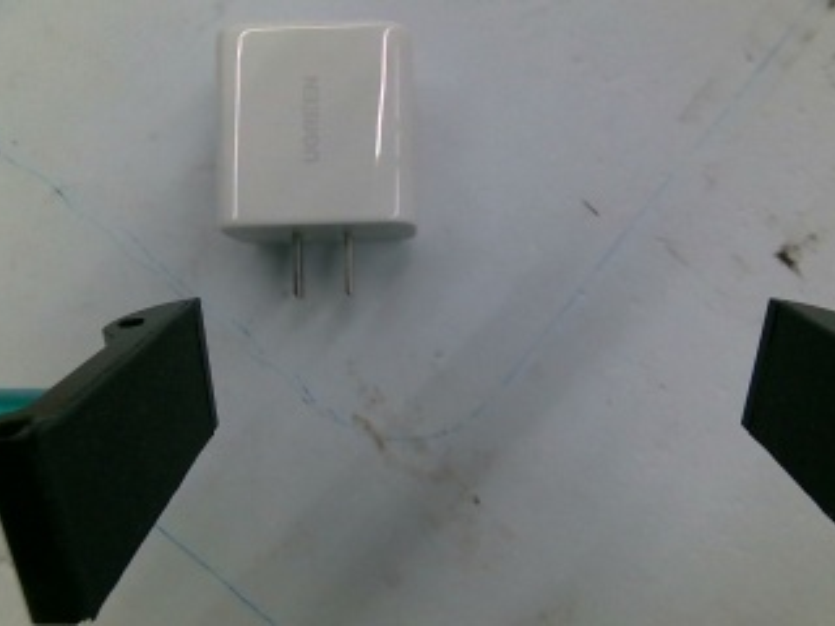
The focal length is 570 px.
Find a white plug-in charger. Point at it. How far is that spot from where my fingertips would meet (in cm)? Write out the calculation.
Where the fingertips would meet: pixel (476, 350), depth ~ 11.4 cm
White plug-in charger: pixel (314, 76), depth ~ 13.0 cm
Ahead = object depth - fingertip depth = 13.0 - 11.4 = 1.6 cm
Right of the fingertips ~ -3.6 cm
Down from the fingertips ~ -6.2 cm
Distance = sqrt(ahead**2 + right**2 + down**2) = sqrt(1.6**2 + (-3.6)**2 + (-6.2)**2) = 7.3 cm
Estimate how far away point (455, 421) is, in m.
0.16
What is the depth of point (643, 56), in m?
0.16
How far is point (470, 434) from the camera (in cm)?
15.6
